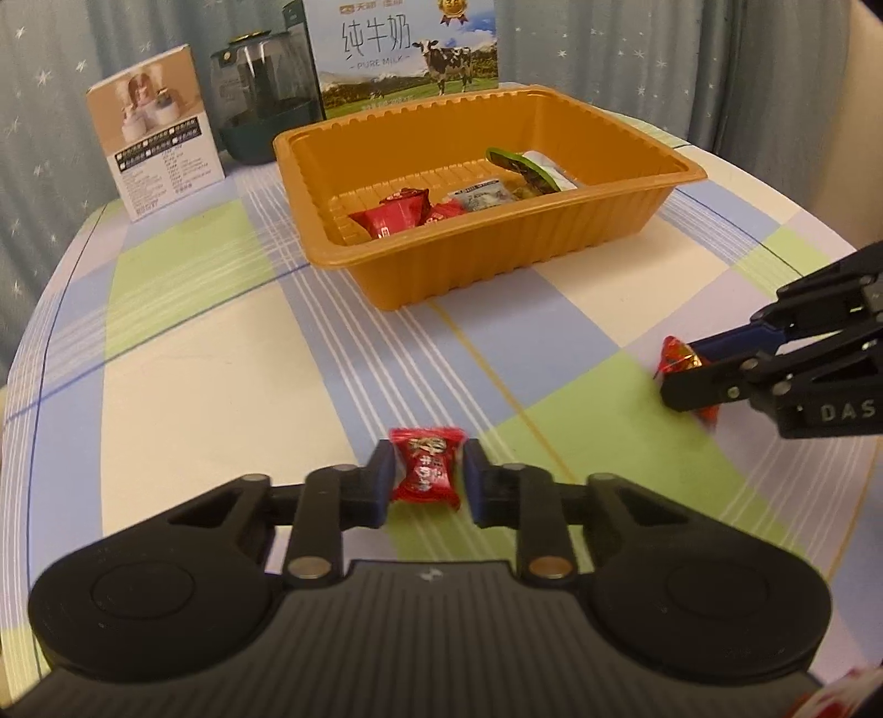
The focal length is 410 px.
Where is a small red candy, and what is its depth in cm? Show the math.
Location: (427, 452)
Endpoints: (421, 502), (428, 428)
Span in pixels = sqrt((428 - 421)^2 + (502 - 428)^2) = 74 px
Physical span: about 2.9 cm
Depth = focal length * physical span / span in pixels = 410 * 2.9 / 74 = 16.1 cm
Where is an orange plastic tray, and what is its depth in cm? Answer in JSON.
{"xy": [341, 165], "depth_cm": 32.3}
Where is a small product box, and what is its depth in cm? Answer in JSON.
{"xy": [378, 53], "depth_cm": 42.4}
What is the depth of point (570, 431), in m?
0.178
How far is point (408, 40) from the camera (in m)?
0.428
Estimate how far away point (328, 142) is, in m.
0.308
